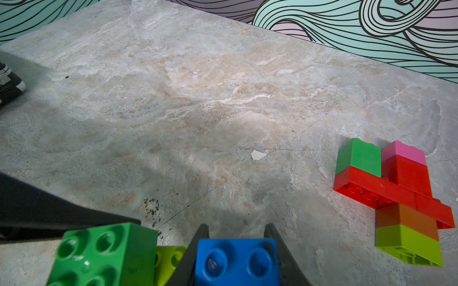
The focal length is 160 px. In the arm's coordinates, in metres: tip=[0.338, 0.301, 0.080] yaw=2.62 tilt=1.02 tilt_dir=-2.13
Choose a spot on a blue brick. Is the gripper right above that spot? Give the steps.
Blue brick: at (236, 262)
Where the gripper would land: (234, 233)
Gap right in the image ≈ -0.001 m
Gap up in the image ≈ -0.012 m
Image right, in the arm's axes = (cos(yaw), sin(yaw)) = (cos(2.62), sin(2.62)) = (-0.867, 0.498)
Image up, in the arm's axes = (-sin(yaw), cos(yaw)) = (-0.498, -0.867)
Move = gap right × image right + gap up × image up = -0.001 × (-0.867, 0.498) + (-0.012) × (-0.498, -0.867) = (0.007, 0.010) m
New position = tip + move = (0.338, 0.301) + (0.007, 0.010) = (0.345, 0.311) m
Distance to move = √(0.007² + 0.010²) = 0.012 m
Lined up (within 0.02 m)? 0.012 < 0.02, so yes
